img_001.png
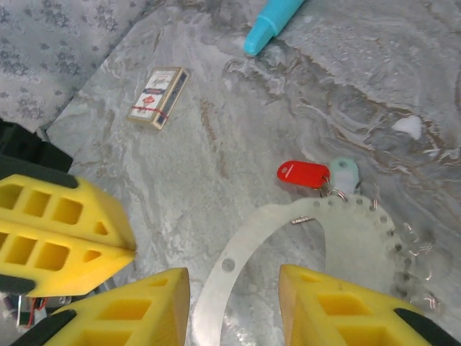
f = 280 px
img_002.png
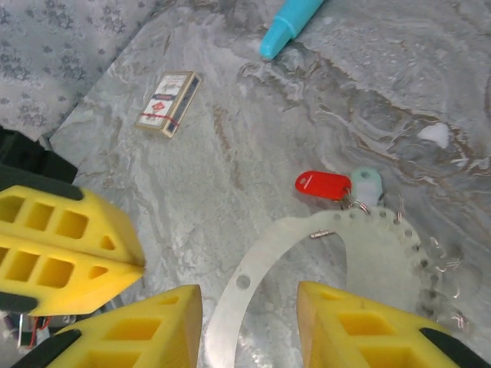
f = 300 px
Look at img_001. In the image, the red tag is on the right.
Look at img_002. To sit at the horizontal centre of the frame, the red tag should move left.
